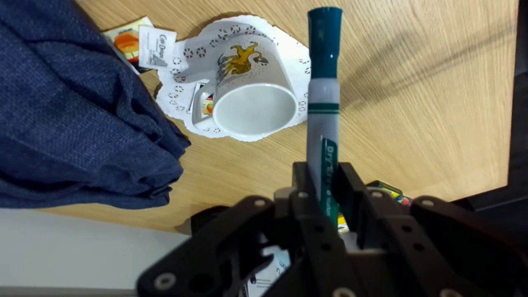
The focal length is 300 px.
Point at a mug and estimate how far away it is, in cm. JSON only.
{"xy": [253, 97], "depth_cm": 35.2}
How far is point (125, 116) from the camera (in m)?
0.361
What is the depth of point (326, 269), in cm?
7.7
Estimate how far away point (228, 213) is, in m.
0.114
